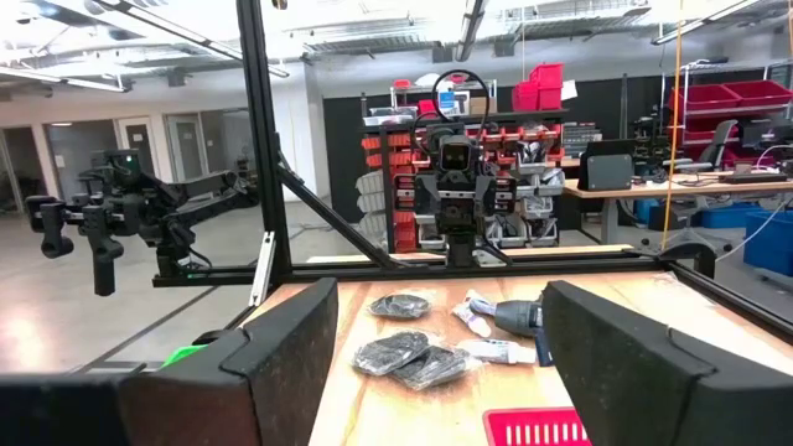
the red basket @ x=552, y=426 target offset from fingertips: Right by 102 millimeters, down by 185 millimeters, forward by 124 millimeters.
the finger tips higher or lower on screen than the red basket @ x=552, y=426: Higher.
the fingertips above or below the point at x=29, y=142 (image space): Below.
